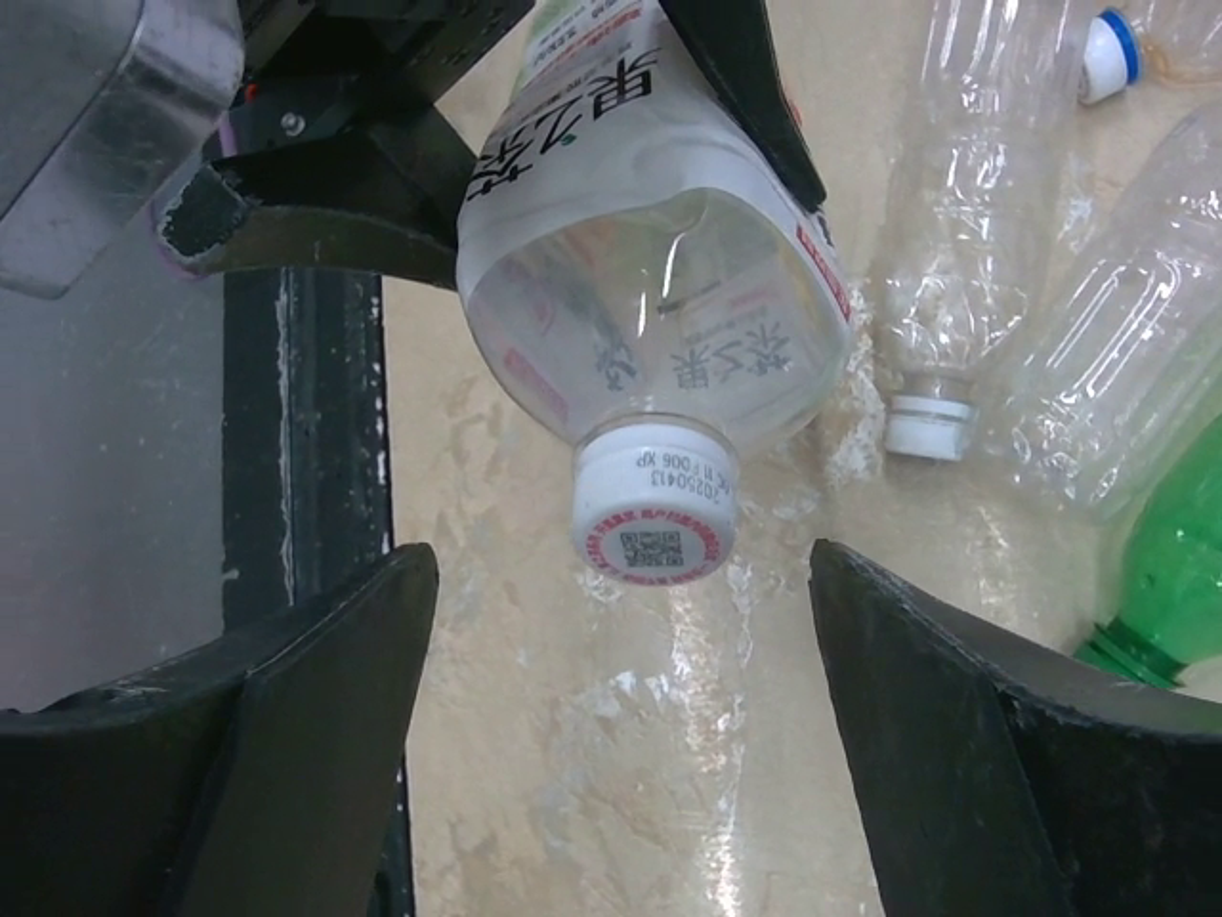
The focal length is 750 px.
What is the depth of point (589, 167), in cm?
15.2
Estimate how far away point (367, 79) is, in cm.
15.8
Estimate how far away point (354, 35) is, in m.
0.149
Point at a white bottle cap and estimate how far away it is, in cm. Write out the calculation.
Pixel: (1114, 58)
Edge pixels: (1085, 54), (1141, 64)
Apparent size = √((1141 - 1085)² + (64 - 54)²) = 57 px
True size ≈ 2.3 cm
Distance = focal length × true size / apparent size = 750 × 2.3 / 57 = 30.3 cm
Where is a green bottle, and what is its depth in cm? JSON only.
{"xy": [1165, 629], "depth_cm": 25.0}
